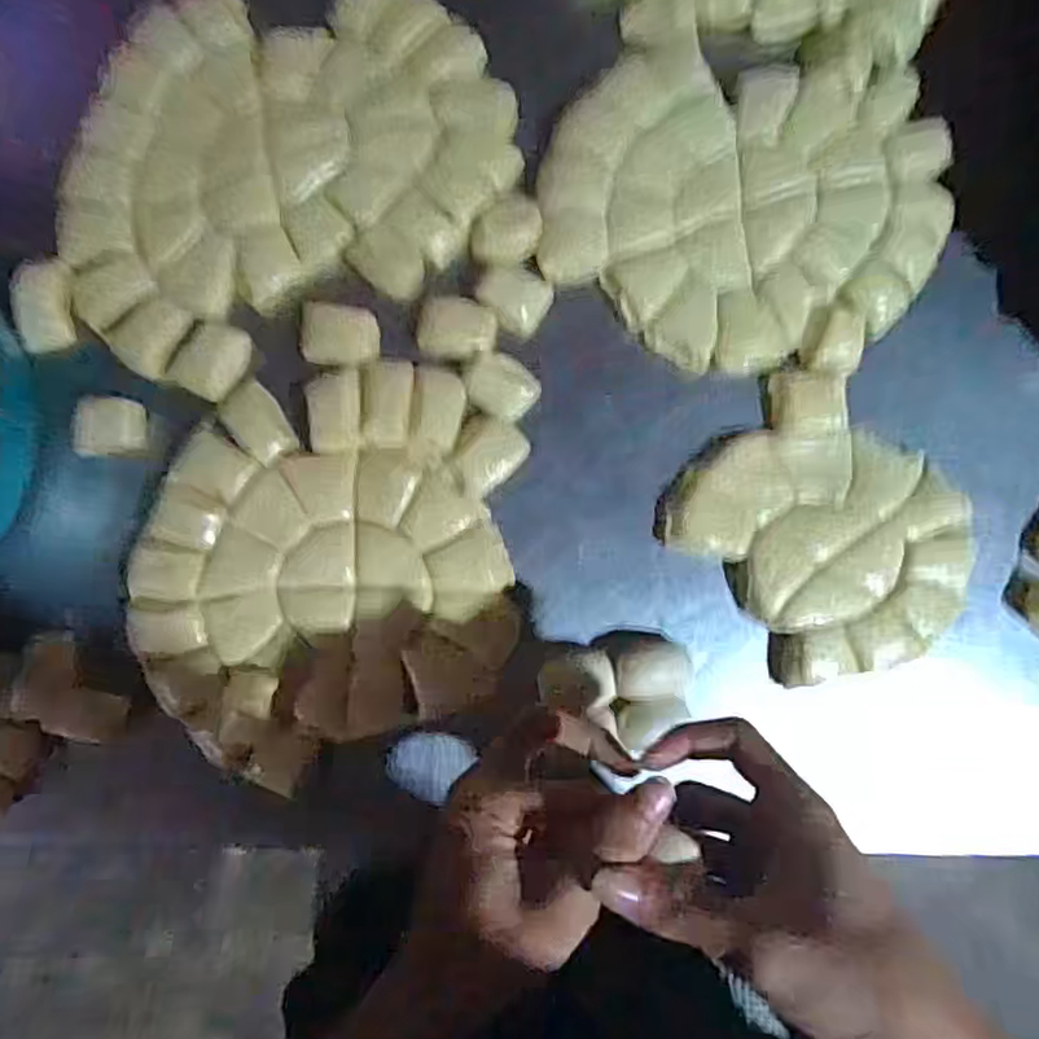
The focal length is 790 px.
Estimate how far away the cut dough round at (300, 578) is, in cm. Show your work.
Edge pixels: (259, 383), (259, 786)
Actual size ~ 22.8 cm
Size in the image = 786 - 383 = 403 px
Depth = focal length * actual size / size in the image = 790 * 22.8 / 403 = 44.7 cm
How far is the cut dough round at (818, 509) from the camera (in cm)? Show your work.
Edge pixels: (714, 444), (928, 648)
Actual size ~ 17.4 cm
Size in the image = sqrt((928 - 714)**2 + (648 - 444)**2) = 296 px
Depth = focal length * actual size / size in the image = 790 * 17.4 / 296 = 46.4 cm
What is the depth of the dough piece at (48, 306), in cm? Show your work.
Edge pixels: (44, 260), (44, 354)
Actual size ~ 5.3 cm
Size in the image = 354 - 260 = 94 px
Depth = focal length * actual size / size in the image = 790 * 5.3 / 94 = 44.5 cm
